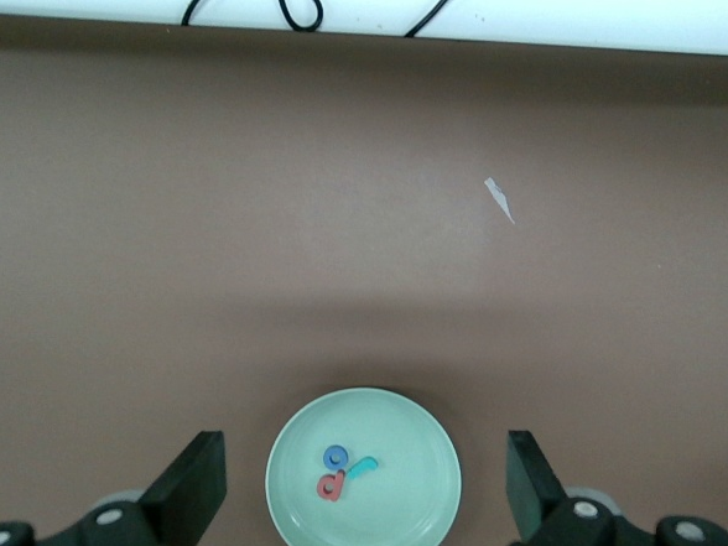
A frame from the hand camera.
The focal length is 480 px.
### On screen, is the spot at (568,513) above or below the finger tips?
The spot at (568,513) appears below the finger tips in the image.

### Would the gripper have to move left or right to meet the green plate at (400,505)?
Right, that's it.

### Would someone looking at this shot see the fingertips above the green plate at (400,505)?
Yes.

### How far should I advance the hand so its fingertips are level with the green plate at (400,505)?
Close to 32.0 cm.

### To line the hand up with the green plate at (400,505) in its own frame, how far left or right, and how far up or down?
It's 1.3 cm to the right and 22.5 cm down.

